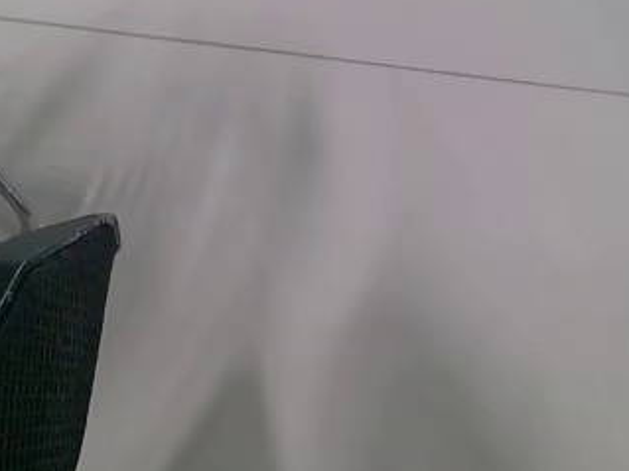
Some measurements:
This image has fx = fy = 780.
### What distance is there between the spot at (217, 119) and the spot at (489, 365), in centimetres? A rough figure will do. Say it as you would aloud.
Eleven centimetres

### What's the z-distance of the spot at (38, 328) from the camera, in centimetres? A rough figure will do. Say it as you would aloud.
Eight centimetres

### Under 20 centimetres from the camera, the spot at (249, 387)? Answer yes or no.
Yes

